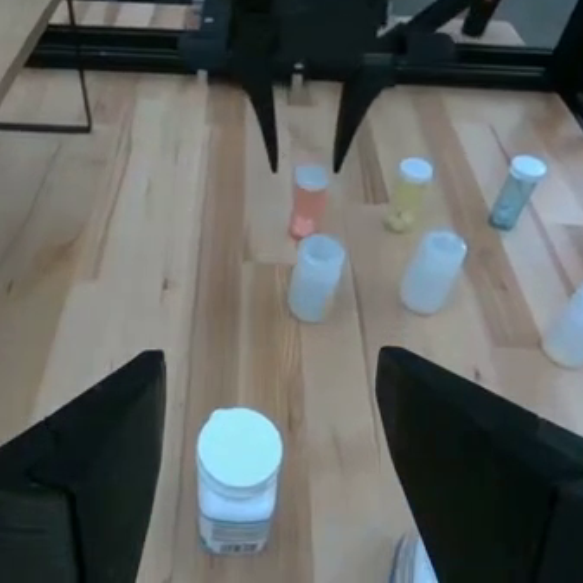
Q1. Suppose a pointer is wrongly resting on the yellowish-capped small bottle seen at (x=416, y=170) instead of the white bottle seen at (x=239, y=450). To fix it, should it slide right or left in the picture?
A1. Left.

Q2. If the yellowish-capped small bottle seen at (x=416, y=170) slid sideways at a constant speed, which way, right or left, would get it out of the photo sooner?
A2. Right.

